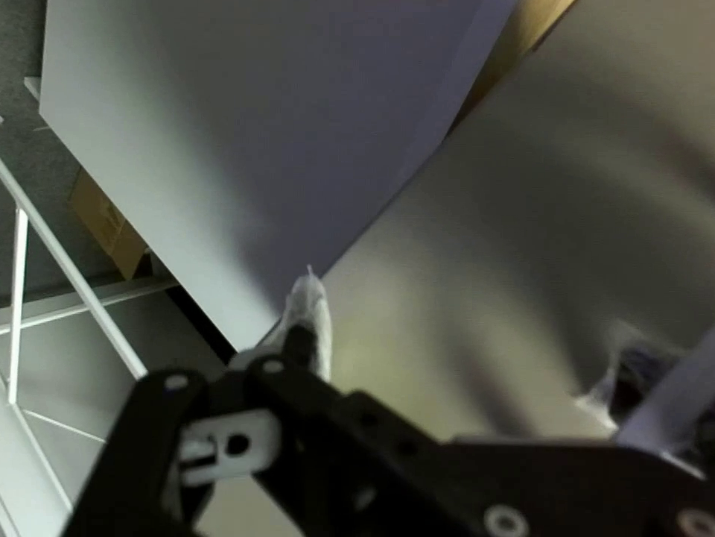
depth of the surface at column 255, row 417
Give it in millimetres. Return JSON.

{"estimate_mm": 109}

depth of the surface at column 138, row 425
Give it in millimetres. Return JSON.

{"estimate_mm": 94}

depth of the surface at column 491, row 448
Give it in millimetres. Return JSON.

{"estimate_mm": 86}

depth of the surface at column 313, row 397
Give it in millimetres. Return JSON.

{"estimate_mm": 102}

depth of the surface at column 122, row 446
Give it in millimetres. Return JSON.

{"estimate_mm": 89}

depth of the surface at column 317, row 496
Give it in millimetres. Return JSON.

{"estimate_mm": 98}

